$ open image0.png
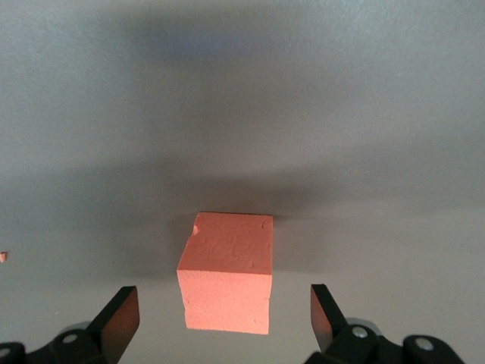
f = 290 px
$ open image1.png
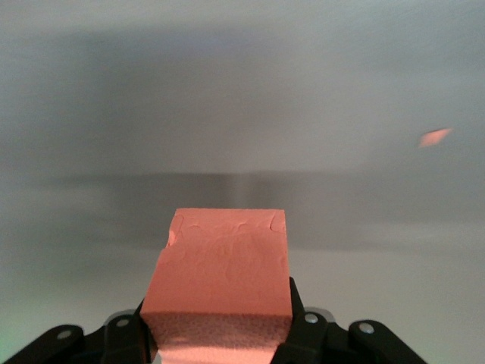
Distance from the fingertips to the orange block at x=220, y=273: 39 millimeters.
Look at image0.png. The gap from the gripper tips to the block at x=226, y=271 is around 25 millimeters.
